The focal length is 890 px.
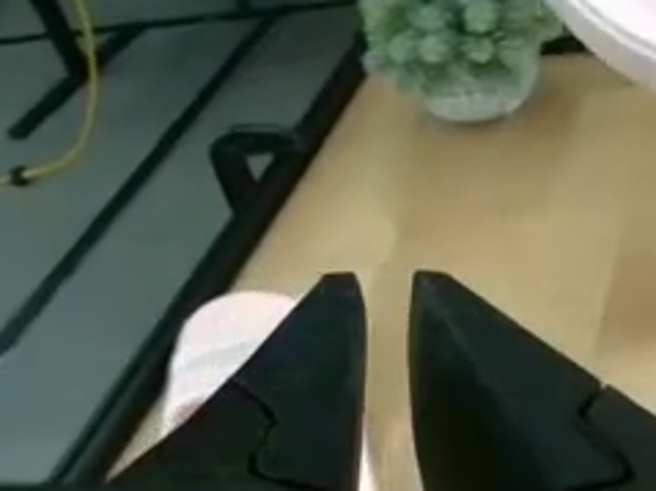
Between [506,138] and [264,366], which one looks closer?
[264,366]

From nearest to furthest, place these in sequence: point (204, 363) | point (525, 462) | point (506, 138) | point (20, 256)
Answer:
point (525, 462), point (204, 363), point (506, 138), point (20, 256)

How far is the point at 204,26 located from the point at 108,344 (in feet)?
5.485

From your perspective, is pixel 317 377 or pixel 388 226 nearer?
pixel 317 377

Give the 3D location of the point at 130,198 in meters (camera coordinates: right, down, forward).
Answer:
(-0.562, -0.134, 2.509)

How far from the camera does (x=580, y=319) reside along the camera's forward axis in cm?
49.5

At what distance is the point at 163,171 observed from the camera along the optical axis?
257.7 cm

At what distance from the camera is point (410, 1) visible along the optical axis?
0.599 metres

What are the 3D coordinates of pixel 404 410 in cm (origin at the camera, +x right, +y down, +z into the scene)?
(4.0, 8.7, 48.4)

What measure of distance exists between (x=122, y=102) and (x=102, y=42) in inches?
25.16

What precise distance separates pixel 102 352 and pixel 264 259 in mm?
1501

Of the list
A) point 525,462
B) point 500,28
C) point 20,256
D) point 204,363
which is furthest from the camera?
point 20,256

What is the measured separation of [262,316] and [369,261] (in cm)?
10.6

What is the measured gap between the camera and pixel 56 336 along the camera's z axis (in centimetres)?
212.0

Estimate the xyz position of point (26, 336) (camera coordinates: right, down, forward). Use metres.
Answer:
(-0.732, 0.217, 2.158)

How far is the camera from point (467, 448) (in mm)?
81

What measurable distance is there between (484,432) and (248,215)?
1.871 feet

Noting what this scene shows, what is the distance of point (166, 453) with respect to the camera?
0.064 meters

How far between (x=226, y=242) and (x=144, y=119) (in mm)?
2349

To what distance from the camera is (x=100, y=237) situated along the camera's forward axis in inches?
94.39

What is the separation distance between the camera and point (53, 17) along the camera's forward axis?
3162mm

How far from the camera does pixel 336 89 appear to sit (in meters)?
0.745

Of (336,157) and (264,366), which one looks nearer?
(264,366)
